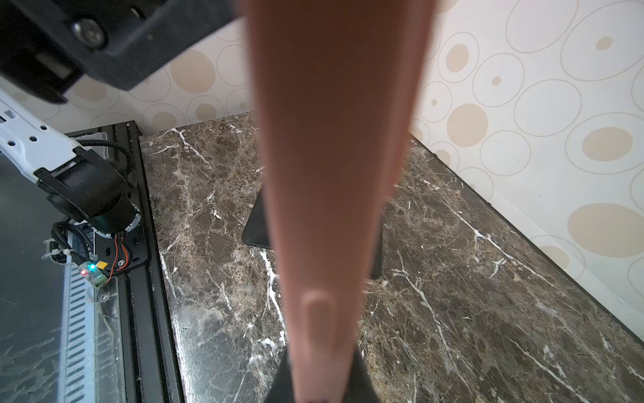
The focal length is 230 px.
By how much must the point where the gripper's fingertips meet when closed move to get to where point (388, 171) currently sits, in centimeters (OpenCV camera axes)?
(1.2, -5.4, -5.9)

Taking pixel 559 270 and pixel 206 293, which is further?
pixel 559 270

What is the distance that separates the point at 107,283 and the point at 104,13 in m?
0.446

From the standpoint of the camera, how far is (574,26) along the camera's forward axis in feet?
1.298

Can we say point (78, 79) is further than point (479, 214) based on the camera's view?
No

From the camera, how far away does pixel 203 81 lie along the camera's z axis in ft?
2.031

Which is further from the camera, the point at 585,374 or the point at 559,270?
the point at 559,270

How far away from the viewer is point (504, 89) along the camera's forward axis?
509 mm

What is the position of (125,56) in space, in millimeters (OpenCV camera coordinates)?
(-62, -42, 71)

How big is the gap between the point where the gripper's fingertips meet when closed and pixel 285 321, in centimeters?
31.0

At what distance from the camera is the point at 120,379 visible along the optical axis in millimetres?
301

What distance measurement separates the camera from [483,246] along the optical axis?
0.498 m

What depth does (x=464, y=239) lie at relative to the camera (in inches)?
19.77

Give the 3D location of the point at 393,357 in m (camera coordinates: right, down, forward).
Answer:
(0.112, 0.233, 0.354)

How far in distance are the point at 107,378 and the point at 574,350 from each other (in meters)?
0.735

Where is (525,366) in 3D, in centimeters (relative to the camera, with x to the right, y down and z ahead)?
(33.4, 25.7, 36.8)

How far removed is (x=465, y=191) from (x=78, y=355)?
2.611 ft

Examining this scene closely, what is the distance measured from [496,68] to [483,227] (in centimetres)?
34.2

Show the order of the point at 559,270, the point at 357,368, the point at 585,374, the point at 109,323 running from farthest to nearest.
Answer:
the point at 559,270
the point at 585,374
the point at 109,323
the point at 357,368

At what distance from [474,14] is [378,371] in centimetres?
71.1

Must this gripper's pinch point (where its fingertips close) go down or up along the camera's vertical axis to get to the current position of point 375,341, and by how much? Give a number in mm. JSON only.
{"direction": "down", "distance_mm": 164}

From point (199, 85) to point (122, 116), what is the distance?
0.205 meters

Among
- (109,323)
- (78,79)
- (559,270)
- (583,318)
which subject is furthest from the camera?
(559,270)

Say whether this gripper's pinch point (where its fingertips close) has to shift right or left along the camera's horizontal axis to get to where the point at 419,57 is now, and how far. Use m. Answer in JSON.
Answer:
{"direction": "right", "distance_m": 0.017}

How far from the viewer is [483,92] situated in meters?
0.544

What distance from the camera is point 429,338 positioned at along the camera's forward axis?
37.6cm

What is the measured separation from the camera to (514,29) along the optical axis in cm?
46.2
